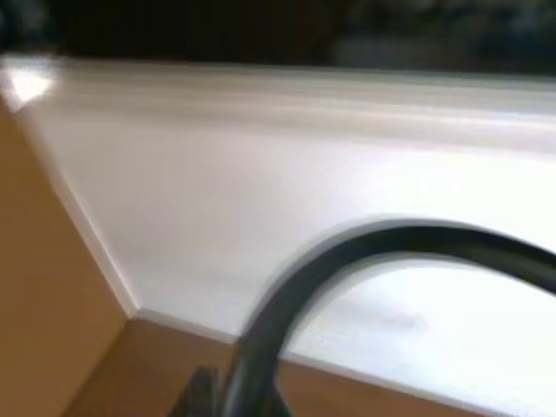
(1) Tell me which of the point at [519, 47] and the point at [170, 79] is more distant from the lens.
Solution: The point at [519, 47].
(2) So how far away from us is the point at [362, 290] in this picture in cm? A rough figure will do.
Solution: About 58 cm.
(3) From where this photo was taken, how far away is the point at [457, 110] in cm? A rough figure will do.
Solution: About 41 cm.
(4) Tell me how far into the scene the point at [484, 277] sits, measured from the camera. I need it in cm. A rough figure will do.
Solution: About 50 cm.
